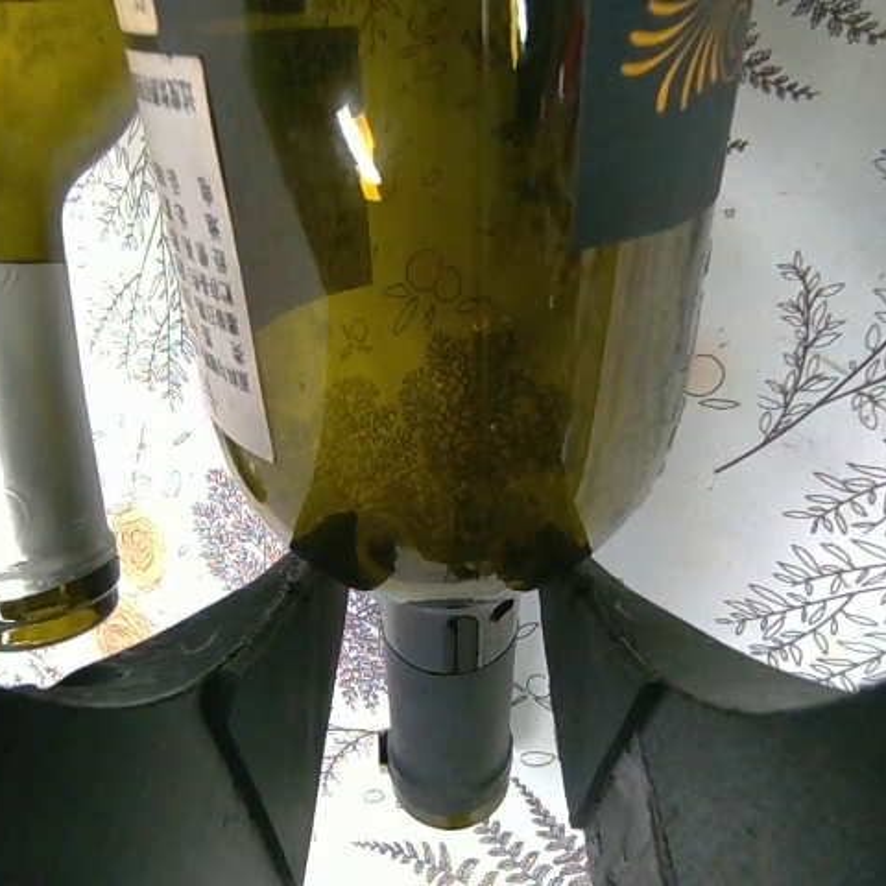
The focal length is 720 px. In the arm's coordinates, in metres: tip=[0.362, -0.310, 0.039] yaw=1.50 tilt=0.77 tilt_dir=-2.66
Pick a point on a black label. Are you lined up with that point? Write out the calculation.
Black label: at (661, 59)
Going straight down, the gripper lands at: (491, 508)
Gap right in the image ≈ 0.048 m
Gap up in the image ≈ 0.075 m
Image right, in the arm's axes = (cos(yaw), sin(yaw)) = (cos(1.50), sin(1.50)) = (0.071, 0.997)
Image up, in the arm's axes = (-sin(yaw), cos(yaw)) = (-0.997, 0.071)
Move = gap right × image right + gap up × image up = 0.048 × (0.071, 0.997) + 0.075 × (-0.997, 0.071) = (-0.071, 0.053) m
New position = tip + move = (0.362, -0.310) + (-0.071, 0.053) = (0.291, -0.257) m
Length of the move = √((-0.071)² + 0.053²) = 0.089 m
Lined up (within 0.02 m)? 0.089 ≥ 0.02, so no
